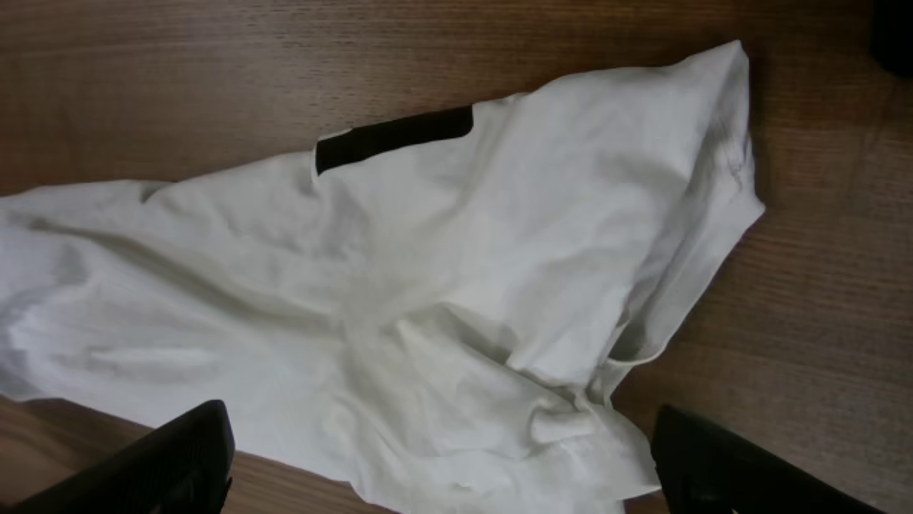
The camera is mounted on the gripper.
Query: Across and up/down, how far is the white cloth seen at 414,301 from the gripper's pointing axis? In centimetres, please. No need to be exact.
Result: Left 2 centimetres; down 6 centimetres.
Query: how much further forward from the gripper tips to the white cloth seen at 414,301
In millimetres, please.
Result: 147 millimetres.
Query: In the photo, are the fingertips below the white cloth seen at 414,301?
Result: Yes.
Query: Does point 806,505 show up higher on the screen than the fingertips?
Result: No.
